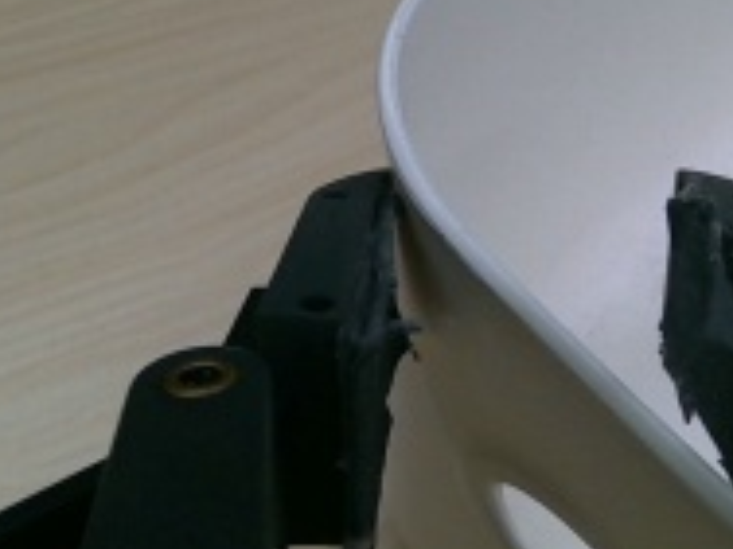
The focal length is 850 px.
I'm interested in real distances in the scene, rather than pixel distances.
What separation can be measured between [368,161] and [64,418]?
12.2 centimetres

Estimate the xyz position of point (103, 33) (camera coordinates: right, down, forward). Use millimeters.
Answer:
(-98, -91, 323)

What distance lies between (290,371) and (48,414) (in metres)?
0.178

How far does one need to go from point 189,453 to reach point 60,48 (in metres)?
0.287

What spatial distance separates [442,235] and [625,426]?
1.12 inches

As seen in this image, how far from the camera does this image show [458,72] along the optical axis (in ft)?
0.516

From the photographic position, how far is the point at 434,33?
0.466ft

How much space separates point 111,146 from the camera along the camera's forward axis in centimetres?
29.1

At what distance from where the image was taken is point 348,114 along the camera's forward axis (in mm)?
301

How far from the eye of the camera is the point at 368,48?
0.321 m

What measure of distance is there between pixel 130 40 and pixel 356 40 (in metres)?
0.084

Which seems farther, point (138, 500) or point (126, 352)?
point (126, 352)

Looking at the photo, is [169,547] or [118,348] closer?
[169,547]

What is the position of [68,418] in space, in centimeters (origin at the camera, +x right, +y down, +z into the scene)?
(-7.7, 3.7, 23.6)

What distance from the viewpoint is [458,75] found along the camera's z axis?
15.8 centimetres

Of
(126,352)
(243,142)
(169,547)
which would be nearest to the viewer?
(169,547)

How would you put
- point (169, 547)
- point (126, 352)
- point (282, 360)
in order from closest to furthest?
point (169, 547) < point (282, 360) < point (126, 352)

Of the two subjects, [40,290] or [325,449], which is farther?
[40,290]

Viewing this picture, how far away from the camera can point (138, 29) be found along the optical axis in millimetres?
324

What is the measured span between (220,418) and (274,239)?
20.3 cm

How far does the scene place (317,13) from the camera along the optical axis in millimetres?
331

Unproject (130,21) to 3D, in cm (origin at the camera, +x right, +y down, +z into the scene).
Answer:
(-8.9, -9.7, 32.7)

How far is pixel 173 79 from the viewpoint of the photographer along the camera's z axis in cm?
30.9
